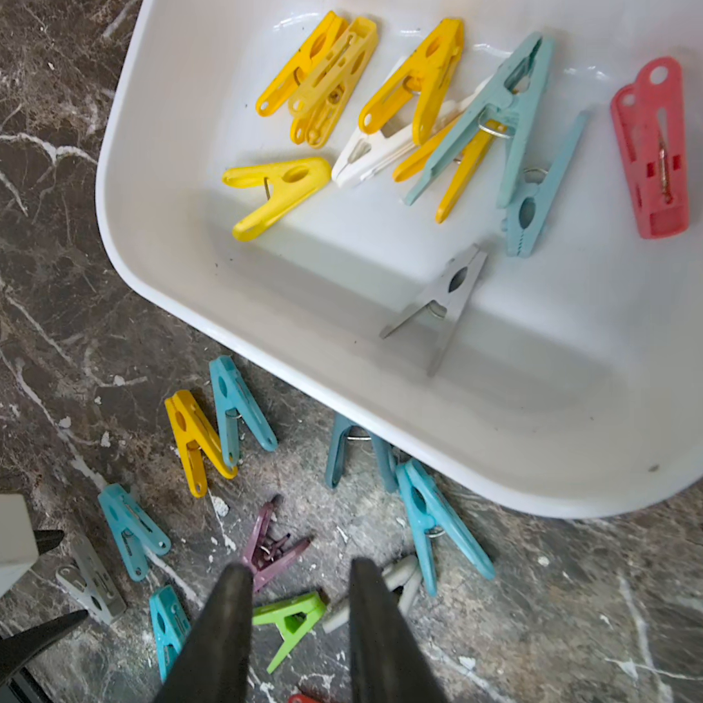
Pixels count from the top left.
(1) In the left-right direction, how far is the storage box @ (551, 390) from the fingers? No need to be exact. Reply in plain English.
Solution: The left-right offset of the storage box @ (551, 390) with respect to the end effector is 105 mm to the right.
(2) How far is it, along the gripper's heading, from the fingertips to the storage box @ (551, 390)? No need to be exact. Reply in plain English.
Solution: The gripper's remaining advance to be level with the storage box @ (551, 390) is 92 mm.
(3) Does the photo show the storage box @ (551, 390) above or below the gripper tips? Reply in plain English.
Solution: In the photo, the storage box @ (551, 390) is above the gripper tips.
